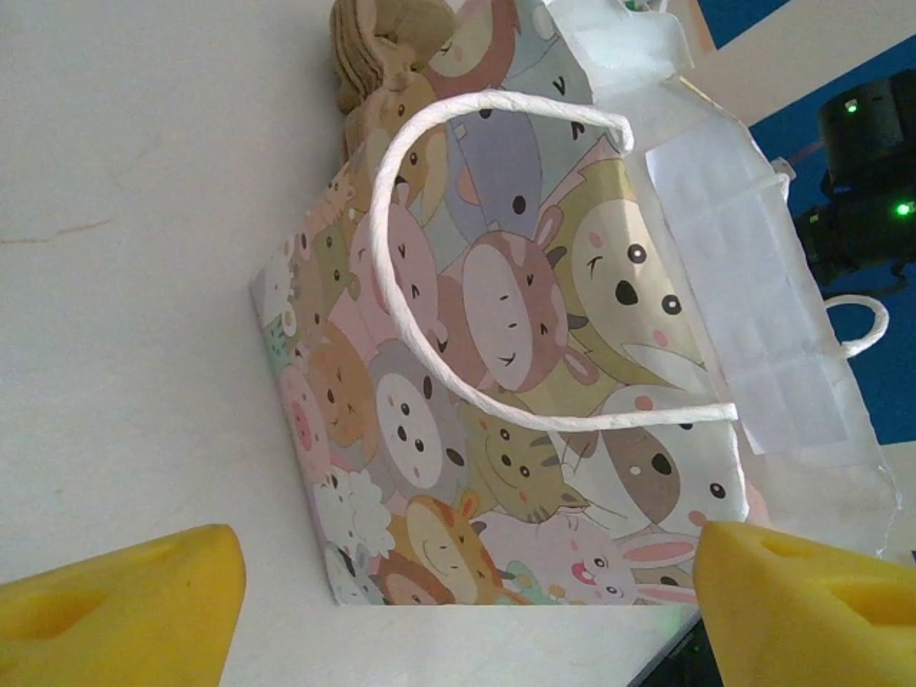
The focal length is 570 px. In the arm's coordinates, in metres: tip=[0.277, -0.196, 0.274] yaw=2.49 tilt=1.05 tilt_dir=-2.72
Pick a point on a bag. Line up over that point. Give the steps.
Bag: at (530, 372)
Spot straight below the gripper: (137, 580)
Error right in the picture ≈ 0.065 m
Error up in the picture ≈ 0.061 m
Picture right, in the arm's axes = (cos(yaw), sin(yaw)) = (cos(2.49), sin(2.49)) = (-0.795, 0.606)
Picture up, in the arm's axes = (-sin(yaw), cos(yaw)) = (-0.606, -0.795)
Move = error right · picture right + error up · picture up = 0.065 · (-0.795, 0.606) + 0.061 · (-0.606, -0.795) = (-0.089, -0.009) m
Goal = tip + move = (0.277, -0.196) + (-0.089, -0.009) = (0.188, -0.205) m
Length of the move = √((-0.089)² + (-0.009)²) = 0.089 m
Lined up before the move (within 0.02 m)? 0.089 ≥ 0.02, so no
